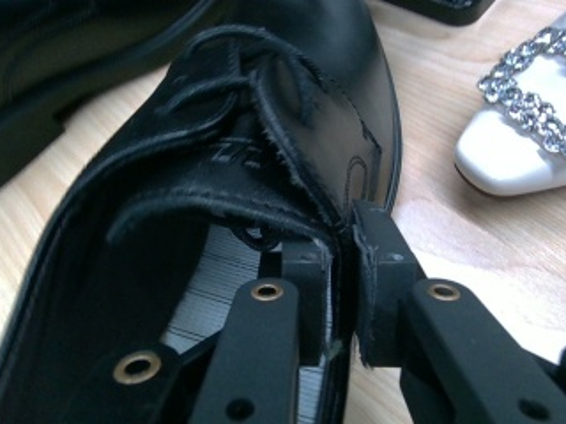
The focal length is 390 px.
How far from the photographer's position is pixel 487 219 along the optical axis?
16.7 centimetres

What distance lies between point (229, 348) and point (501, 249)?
0.475 feet

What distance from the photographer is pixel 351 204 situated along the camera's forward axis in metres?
0.097

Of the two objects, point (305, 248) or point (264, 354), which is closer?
point (264, 354)

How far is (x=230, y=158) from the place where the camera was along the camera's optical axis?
89 mm

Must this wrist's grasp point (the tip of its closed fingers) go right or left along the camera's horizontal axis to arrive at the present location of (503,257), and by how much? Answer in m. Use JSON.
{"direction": "right", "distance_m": 0.080}

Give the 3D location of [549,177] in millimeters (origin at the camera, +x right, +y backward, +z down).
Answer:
(103, -143, -13)

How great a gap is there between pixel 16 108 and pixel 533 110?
271 mm

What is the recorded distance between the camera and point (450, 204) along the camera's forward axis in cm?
17.5

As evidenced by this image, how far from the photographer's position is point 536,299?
149 millimetres

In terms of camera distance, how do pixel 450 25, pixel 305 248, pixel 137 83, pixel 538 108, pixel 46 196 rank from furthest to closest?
pixel 137 83, pixel 46 196, pixel 450 25, pixel 538 108, pixel 305 248

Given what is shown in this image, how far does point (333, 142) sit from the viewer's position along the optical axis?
0.321ft

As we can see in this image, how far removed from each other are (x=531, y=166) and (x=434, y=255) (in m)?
0.052

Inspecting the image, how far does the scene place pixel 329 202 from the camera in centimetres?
8.6

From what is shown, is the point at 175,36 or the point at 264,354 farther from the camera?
the point at 175,36

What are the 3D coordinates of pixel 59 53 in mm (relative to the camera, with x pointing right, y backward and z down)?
(-128, -226, -91)

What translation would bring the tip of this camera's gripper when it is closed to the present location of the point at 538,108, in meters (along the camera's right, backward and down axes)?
(0.084, -0.031, -0.046)

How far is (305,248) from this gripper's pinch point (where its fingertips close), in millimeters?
32

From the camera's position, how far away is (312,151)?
0.287ft

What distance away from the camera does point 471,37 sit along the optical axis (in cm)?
21.4

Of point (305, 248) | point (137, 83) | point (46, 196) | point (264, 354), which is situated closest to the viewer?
point (264, 354)

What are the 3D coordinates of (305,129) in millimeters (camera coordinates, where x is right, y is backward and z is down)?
(5, -89, -19)

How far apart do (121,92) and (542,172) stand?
253 millimetres

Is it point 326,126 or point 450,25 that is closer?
point 326,126

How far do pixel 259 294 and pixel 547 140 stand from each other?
5.11 inches

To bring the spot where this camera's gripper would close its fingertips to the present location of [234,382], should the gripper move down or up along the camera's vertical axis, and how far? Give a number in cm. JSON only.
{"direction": "down", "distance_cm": 1.6}
